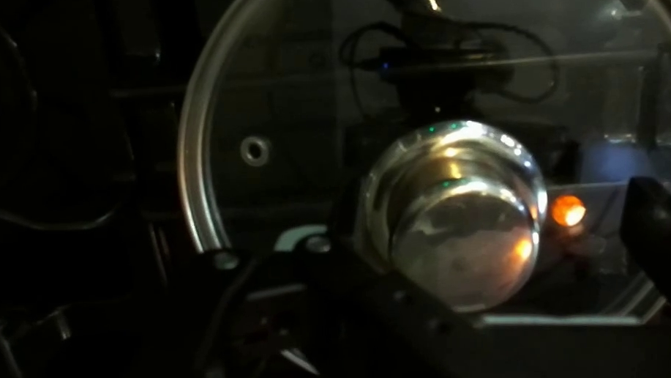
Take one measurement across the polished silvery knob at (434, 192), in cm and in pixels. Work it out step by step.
Actual size ≈ 5.6 cm
Edge pixels: (379, 159), (537, 255)
Size in pixels = sqrt((537 - 379)^2 + (255 - 159)^2) = 185 px
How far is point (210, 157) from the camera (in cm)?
19.3
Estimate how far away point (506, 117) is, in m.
0.197
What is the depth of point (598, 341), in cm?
9.1
